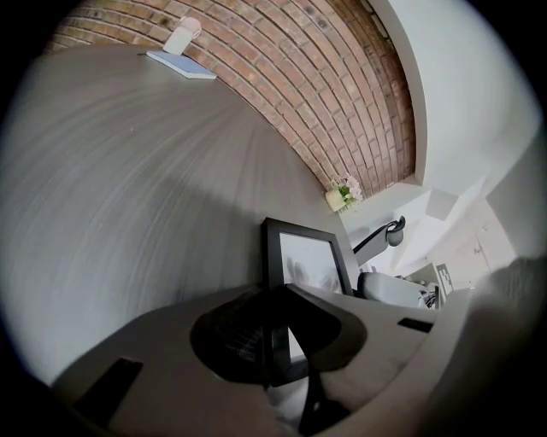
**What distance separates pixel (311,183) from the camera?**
51.7cm

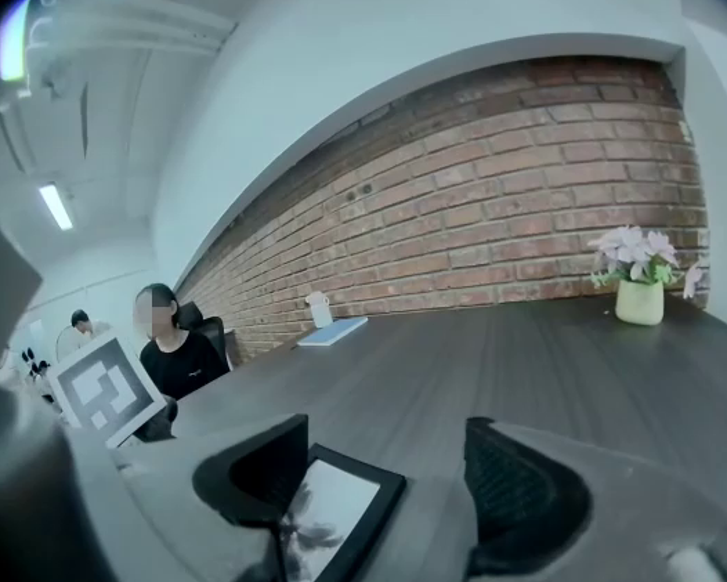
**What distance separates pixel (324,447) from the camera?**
19.4cm

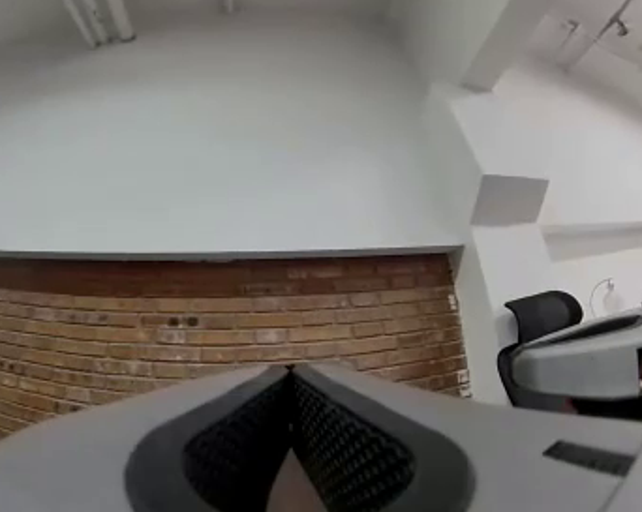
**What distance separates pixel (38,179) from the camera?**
85.4cm

